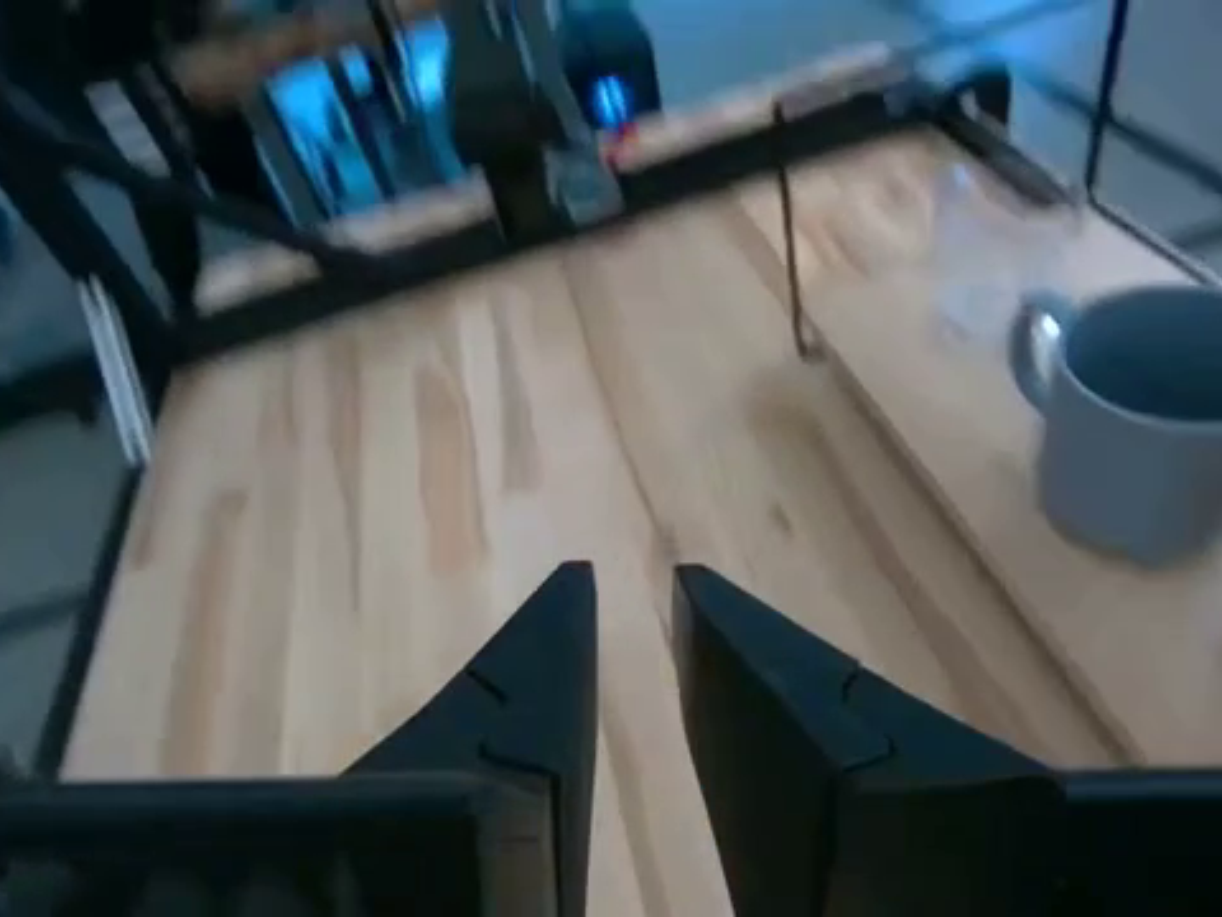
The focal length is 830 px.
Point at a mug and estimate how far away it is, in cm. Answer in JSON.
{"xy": [1169, 393], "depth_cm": 36.7}
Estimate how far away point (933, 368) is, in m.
0.470
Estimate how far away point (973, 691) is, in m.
0.385
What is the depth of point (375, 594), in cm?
51.9
